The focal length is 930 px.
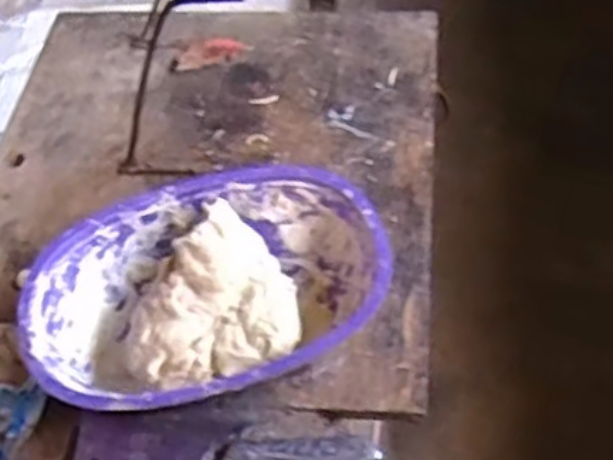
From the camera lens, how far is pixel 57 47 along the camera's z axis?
113.1cm

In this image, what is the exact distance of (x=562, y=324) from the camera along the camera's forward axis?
2005 millimetres

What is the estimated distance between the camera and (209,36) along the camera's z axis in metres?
1.09

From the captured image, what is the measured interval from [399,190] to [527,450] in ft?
2.93

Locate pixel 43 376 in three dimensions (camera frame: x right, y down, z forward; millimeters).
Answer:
(-207, 115, 738)

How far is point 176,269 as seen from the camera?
2.598ft

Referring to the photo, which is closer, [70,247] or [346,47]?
[70,247]

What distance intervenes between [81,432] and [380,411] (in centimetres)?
24.8

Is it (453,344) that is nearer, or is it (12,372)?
(12,372)

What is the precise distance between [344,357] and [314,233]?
0.13 m

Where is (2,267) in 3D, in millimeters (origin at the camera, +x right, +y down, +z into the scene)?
(-299, 37, 919)

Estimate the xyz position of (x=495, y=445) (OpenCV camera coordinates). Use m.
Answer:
(0.334, 0.378, 1.642)

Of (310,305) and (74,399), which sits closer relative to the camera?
(74,399)

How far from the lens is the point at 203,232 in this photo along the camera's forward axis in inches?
31.12

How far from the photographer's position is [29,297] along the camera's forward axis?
0.80 metres

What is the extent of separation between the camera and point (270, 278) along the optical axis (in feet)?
2.66

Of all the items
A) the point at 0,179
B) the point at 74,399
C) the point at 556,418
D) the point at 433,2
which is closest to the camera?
the point at 74,399

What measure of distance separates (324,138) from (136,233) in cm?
23.6

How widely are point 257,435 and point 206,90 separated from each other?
17.34 inches

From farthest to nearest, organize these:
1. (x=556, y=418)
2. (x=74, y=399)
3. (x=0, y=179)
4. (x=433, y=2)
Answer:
(x=433, y=2), (x=556, y=418), (x=0, y=179), (x=74, y=399)

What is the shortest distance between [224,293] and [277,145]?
0.25m

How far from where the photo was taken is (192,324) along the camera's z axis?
766 millimetres

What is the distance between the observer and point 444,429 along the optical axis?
64.20 inches
